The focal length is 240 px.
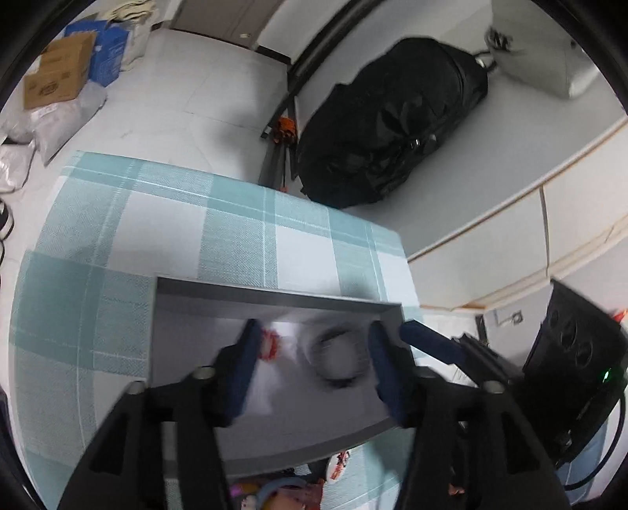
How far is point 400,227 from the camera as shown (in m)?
0.466

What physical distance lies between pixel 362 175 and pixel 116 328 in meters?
0.427

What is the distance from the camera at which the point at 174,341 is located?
0.139m

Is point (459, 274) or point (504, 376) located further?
point (459, 274)

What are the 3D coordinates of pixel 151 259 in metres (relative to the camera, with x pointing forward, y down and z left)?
(0.151, -0.006, 0.121)

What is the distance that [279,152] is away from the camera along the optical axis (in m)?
0.915

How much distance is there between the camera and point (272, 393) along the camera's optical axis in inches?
6.31

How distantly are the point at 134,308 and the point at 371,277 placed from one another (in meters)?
0.246

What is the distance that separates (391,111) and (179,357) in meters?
0.418

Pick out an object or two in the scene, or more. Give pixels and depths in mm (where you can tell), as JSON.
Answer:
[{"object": "cardboard box", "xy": [55, 79]}, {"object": "red-topped ring", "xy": [269, 346]}, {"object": "black backpack", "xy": [393, 129], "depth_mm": 335}, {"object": "black coil bracelet", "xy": [339, 358]}, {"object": "teal plaid tablecloth", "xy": [98, 275]}]

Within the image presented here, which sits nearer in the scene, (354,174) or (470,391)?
(470,391)

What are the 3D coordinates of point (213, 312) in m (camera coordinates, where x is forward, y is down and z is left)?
(0.152, 0.030, 0.068)

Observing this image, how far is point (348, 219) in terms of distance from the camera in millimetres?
307

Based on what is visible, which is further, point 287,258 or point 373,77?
point 373,77

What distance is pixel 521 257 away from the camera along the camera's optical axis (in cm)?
52.0

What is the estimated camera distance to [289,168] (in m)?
0.910

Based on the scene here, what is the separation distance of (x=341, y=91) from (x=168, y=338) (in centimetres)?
56.1

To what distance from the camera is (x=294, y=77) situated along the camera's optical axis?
1394mm
